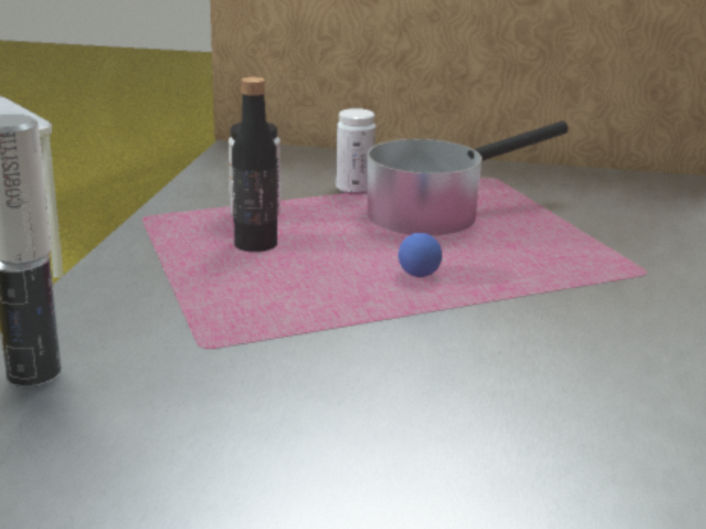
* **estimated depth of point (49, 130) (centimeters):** 242.1
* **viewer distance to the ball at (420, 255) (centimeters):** 110.2
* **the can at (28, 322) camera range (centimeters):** 85.3
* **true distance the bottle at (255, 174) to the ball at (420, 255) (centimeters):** 24.2
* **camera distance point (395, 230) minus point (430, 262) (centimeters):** 16.6
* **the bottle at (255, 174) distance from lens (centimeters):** 115.0
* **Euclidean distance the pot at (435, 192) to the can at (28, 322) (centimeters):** 59.4
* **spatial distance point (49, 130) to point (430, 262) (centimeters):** 165.7
